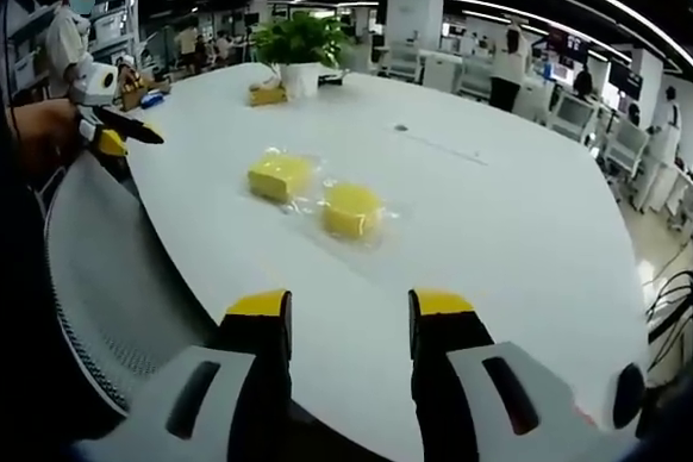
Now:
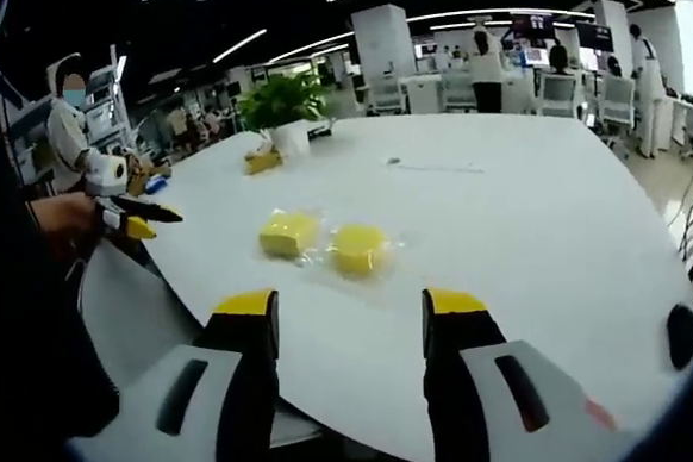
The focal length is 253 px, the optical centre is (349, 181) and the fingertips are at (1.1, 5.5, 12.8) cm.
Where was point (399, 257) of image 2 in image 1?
[390, 228]
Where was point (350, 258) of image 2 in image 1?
[340, 218]
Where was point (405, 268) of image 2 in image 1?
[394, 240]
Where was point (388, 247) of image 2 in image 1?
[381, 214]
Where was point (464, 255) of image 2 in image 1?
[455, 243]
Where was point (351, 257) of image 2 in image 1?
[342, 217]
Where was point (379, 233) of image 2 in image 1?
[373, 198]
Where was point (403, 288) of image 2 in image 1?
[389, 261]
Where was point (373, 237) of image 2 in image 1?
[368, 201]
